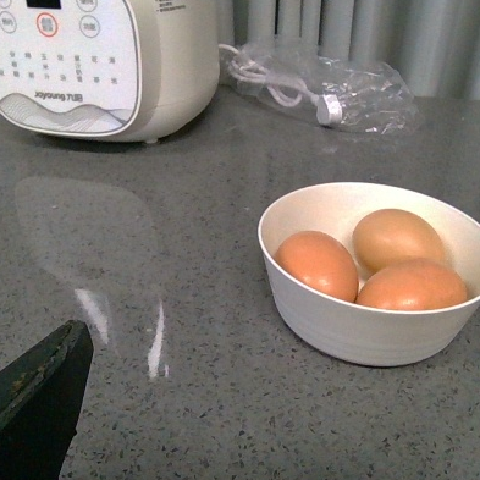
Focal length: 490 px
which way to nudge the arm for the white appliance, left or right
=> left
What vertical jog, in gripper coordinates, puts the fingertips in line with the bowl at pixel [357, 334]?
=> 7.4 cm down
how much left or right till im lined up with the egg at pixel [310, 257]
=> 2.6 cm to the right
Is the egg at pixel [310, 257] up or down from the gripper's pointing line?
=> down
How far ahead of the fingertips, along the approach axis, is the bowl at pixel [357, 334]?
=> 8.2 cm
